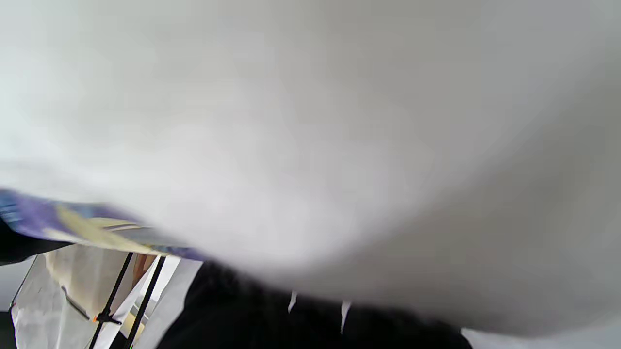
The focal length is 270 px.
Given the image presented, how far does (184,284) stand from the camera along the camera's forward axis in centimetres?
83.1

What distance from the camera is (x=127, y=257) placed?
124.0cm

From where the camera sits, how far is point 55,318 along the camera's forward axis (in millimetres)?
1368

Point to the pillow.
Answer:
(310,121)
